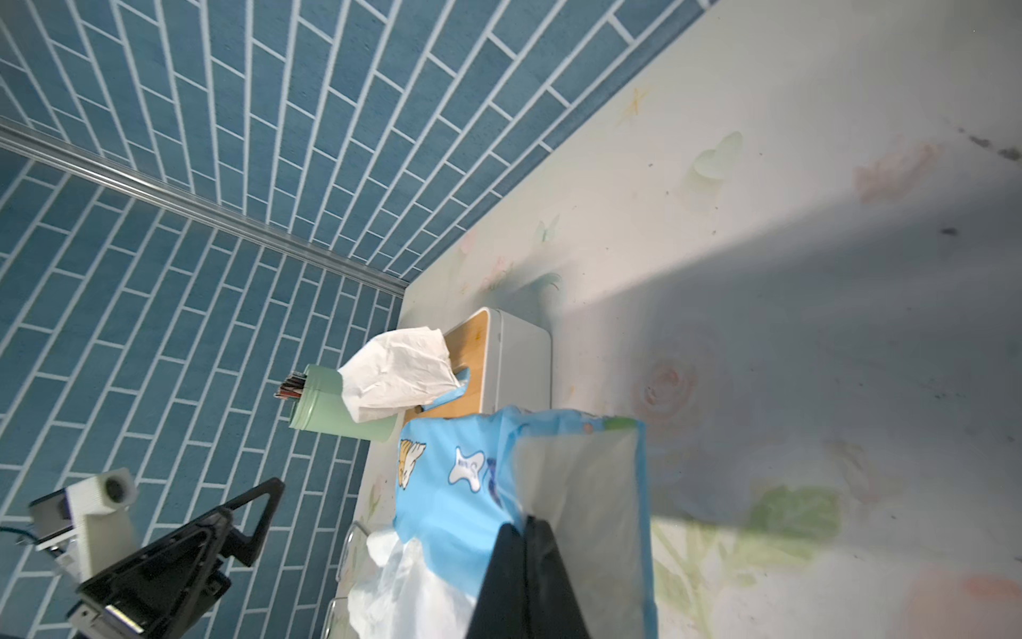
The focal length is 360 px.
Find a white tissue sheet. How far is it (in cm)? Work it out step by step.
Pixel: (399, 374)
Edges: (381, 333), (406, 408)
Apparent span = √((406 − 381)² + (408 − 333)²) = 79 px
Actual span ≈ 7.1 cm
Depth = focal length × actual span ÷ apparent span = 360 × 7.1 ÷ 79 = 32.4 cm
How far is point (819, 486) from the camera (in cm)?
16.4
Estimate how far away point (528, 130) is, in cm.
49.8
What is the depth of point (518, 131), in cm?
50.3
